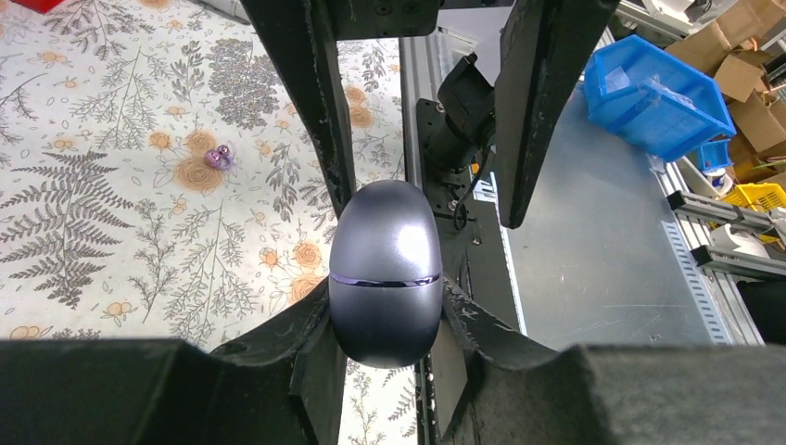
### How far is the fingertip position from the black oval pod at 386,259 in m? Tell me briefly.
Around 0.065 metres to the black oval pod at 386,259.

